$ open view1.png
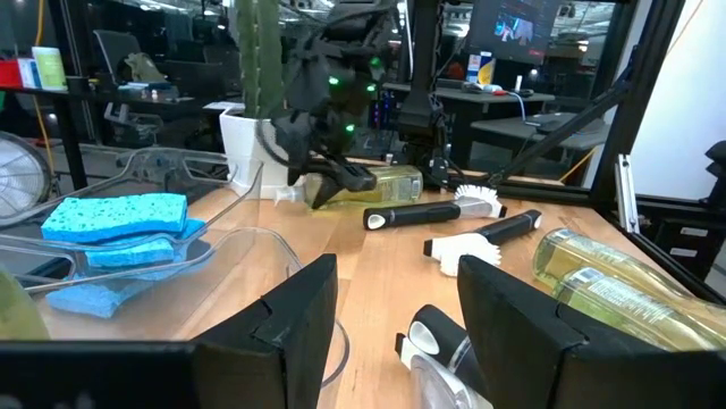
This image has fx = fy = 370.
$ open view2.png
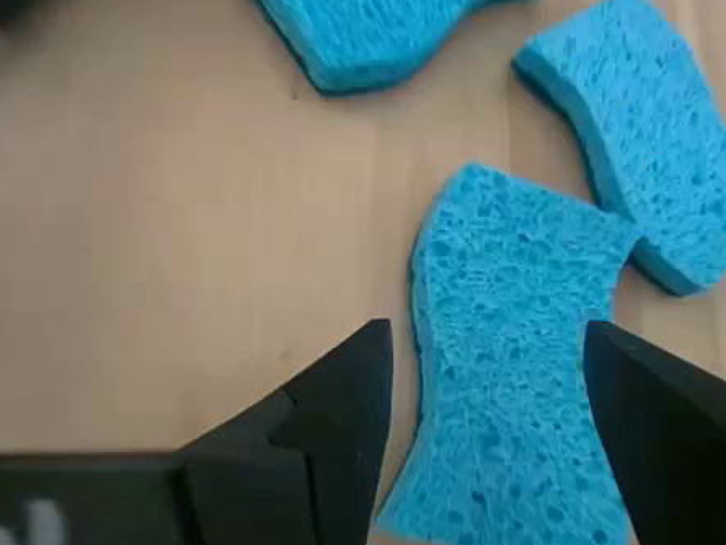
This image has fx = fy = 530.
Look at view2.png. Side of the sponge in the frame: right.
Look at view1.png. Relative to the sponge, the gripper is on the right.
